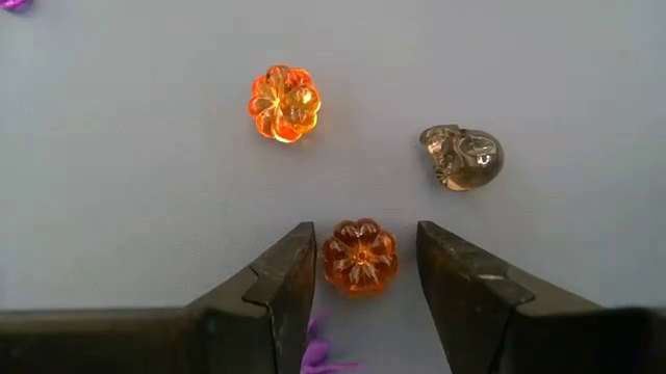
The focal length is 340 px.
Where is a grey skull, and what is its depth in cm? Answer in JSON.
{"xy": [462, 157], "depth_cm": 9.9}
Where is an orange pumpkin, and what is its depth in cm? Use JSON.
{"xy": [360, 256], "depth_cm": 10.0}
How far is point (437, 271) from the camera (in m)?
0.087
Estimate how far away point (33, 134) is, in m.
0.110
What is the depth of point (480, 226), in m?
0.108
